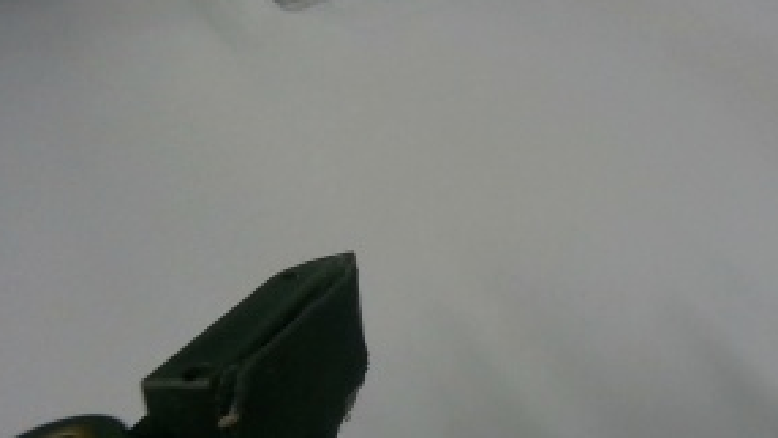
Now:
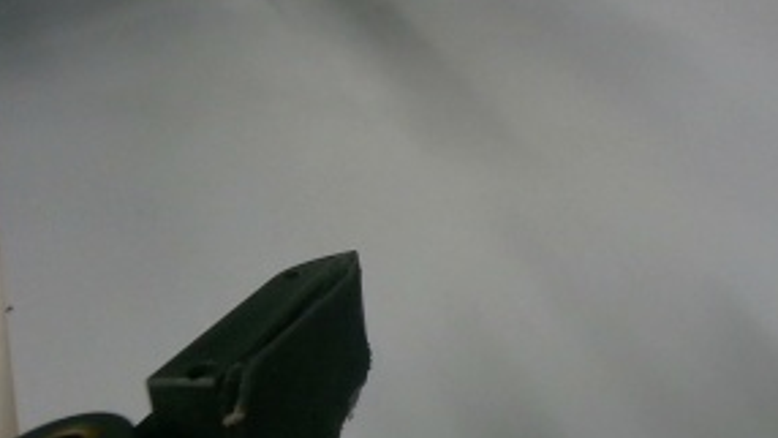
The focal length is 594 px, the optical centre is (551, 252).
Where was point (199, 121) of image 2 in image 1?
[146, 158]
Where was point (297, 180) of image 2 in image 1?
[251, 221]
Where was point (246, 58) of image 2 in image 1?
[193, 92]
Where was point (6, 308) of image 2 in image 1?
out of view
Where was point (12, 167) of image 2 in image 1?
out of view
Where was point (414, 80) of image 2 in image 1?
[367, 117]
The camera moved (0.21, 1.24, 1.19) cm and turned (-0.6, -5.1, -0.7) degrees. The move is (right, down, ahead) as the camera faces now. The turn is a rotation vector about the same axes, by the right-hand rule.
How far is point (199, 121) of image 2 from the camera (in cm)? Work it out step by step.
In image 1: (146, 158)
Lens distortion: small
Corrected for the turn = (146, 158) rotated by (0.6, 5.1, 0.7) degrees = (220, 152)
Shift in y = 152 − 121 = 31 px
Pixels from centre = 152 − 252 = -100 px
Depth = (focal length × move down − pixels from centre × move ahead) ÷ shift = (594 × 1.24 − (-100) × 1.19) ÷ 31 = (736.56 − (-119)) ÷ 31 = 855.56 ÷ 31 = 27.6 cm
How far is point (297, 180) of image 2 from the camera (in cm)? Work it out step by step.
In image 1: (251, 221)
Lens distortion: small
Corrected for the turn = (251, 221) rotated by (0.6, 5.1, 0.7) degrees = (315, 213)
Shift in y = 213 − 180 = 33 px
Pixels from centre = 213 − 252 = -39 px
Depth = (focal length × move down − pixels from centre × move ahead) ÷ shift = (594 × 1.24 − (-39) × 1.19) ÷ 33 = (736.56 − (-46.41)) ÷ 33 = 782.97 ÷ 33 = 23.7 cm
